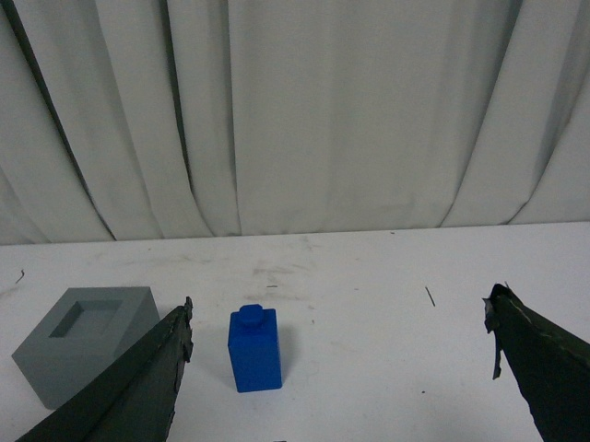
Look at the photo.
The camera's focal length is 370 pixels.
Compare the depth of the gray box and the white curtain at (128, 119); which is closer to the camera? the gray box
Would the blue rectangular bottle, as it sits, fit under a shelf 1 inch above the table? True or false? false
